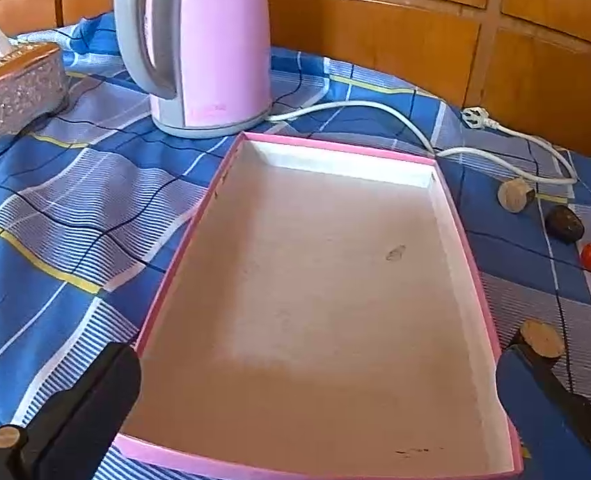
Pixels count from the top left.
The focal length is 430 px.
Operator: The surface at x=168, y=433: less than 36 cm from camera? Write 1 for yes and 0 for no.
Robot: 1
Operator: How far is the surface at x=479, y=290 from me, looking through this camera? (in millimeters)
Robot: 254 mm
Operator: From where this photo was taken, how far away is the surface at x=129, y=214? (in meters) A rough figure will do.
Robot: 0.33 m
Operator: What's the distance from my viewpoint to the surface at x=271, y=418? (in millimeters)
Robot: 206 mm
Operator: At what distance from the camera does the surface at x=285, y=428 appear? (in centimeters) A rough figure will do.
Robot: 20 cm
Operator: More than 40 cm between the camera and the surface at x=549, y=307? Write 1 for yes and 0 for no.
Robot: 0
